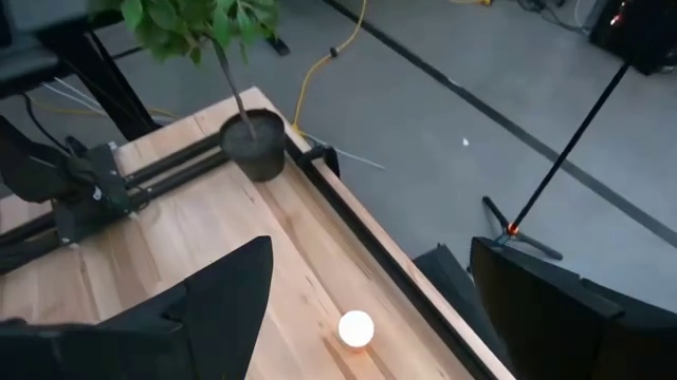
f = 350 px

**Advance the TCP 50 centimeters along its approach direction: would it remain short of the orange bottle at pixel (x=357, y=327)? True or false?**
false

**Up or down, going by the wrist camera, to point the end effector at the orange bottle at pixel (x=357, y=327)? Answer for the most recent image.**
down

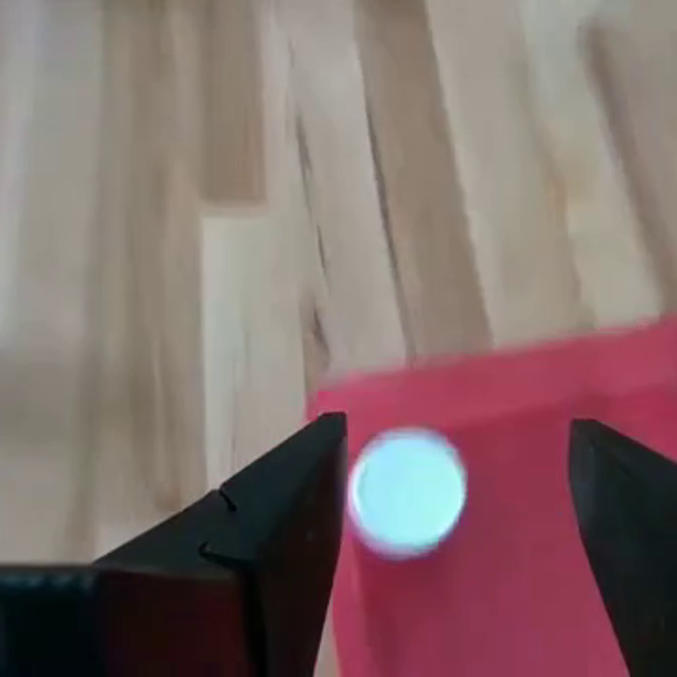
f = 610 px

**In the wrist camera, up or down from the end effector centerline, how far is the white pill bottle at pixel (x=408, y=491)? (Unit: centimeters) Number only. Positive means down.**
+5.4

